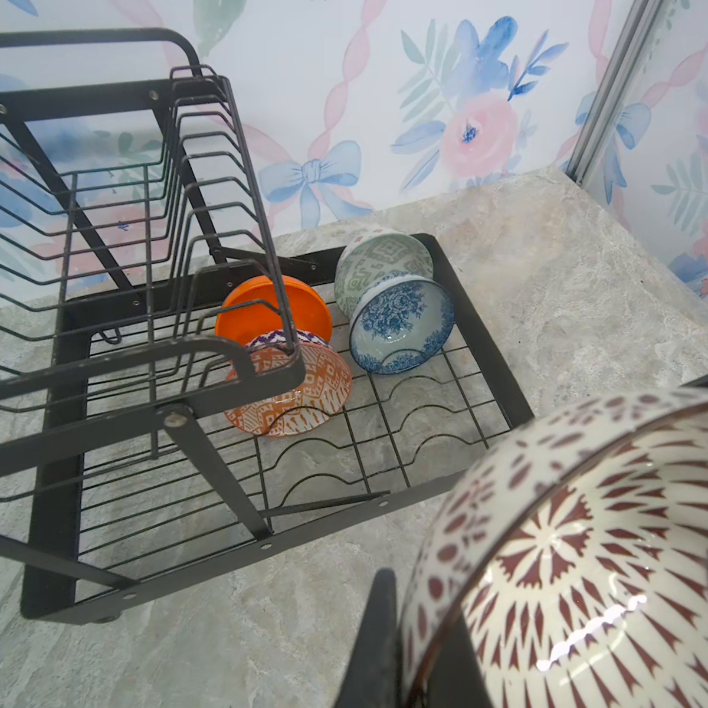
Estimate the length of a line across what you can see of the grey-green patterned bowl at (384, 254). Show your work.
True span: about 10.5 cm
Edges: (334, 285), (421, 243)
Apparent span = sqrt((421 - 334)^2 + (285 - 243)^2) = 97 px
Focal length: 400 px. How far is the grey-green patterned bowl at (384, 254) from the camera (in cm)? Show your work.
Distance = focal length * true span / apparent span = 400 * 10.5 / 97 = 43.3 cm
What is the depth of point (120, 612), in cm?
31.2
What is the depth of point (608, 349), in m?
0.517
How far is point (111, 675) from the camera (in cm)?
30.2
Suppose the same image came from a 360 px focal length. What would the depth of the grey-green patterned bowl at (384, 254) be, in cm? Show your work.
Distance = focal length * true span / apparent span = 360 * 10.5 / 97 = 39.0 cm
